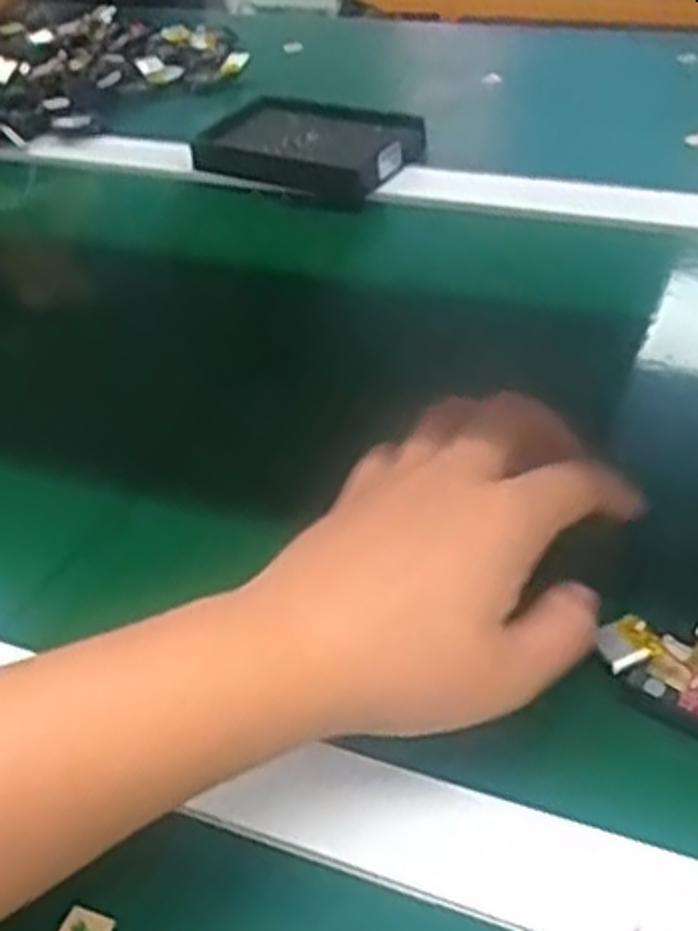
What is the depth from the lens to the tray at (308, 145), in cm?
76.3
